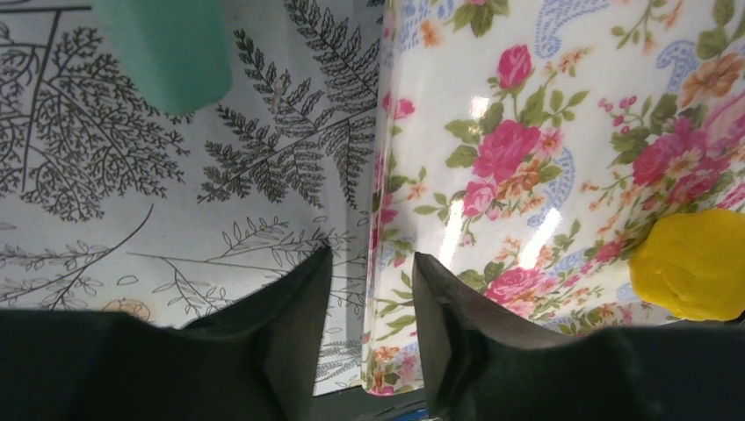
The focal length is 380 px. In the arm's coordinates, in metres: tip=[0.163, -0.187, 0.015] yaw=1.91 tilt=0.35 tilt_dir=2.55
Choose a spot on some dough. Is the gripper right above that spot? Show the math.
Dough: at (694, 263)
Where the gripper would land: (366, 256)
Offset right in the picture ≈ 0.149 m
Offset up in the picture ≈ -0.017 m
Picture right, in the arm's axes = (cos(yaw), sin(yaw)) = (cos(1.91), sin(1.91)) = (-0.333, 0.943)
Picture up, in the arm's axes = (-sin(yaw), cos(yaw)) = (-0.943, -0.333)
Move = offset right · picture right + offset up · picture up = 0.149 · (-0.333, 0.943) + (-0.017) · (-0.943, -0.333) = (-0.034, 0.146) m
Target = tip + move = (0.163, -0.187) + (-0.034, 0.146) = (0.129, -0.041) m
Distance to move = √((-0.034)² + 0.146²) = 0.150 m
Lined up (within 0.02 m)? 0.150 ≥ 0.02, so no
